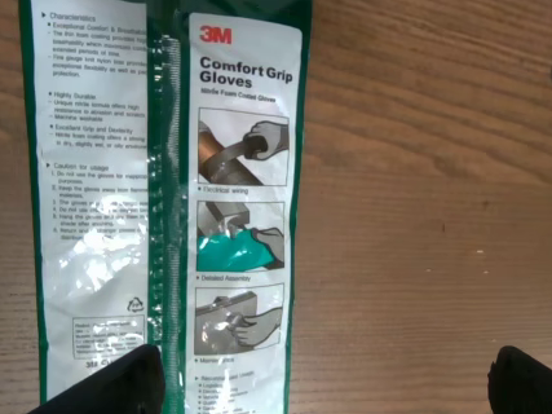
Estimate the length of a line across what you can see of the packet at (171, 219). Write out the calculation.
Actual size: about 13.2 cm
Edge pixels: (34, 219), (295, 219)
Size in pixels = 295 - 34 = 261 px
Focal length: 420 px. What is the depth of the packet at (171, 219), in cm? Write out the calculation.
Depth = focal length * actual size / size in pixels = 420 * 13.2 / 261 = 21.2 cm
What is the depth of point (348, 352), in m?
0.287
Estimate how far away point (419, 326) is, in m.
0.303
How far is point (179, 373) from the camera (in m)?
0.233
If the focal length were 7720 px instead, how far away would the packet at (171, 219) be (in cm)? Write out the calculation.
Depth = focal length * actual size / size in pixels = 7720 * 13.2 / 261 = 390.4 cm
